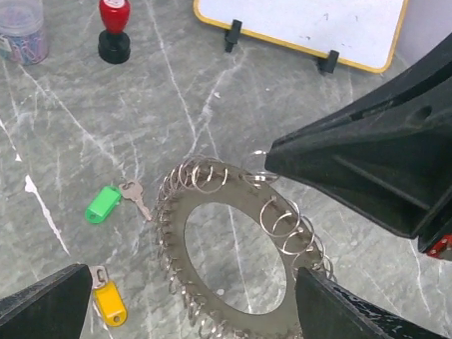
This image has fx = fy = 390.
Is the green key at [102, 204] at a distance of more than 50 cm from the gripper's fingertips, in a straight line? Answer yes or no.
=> No.
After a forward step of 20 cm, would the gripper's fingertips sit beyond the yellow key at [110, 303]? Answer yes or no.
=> Yes.
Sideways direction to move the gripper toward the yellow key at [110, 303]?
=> Left.
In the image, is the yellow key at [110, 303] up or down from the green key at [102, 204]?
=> Down.
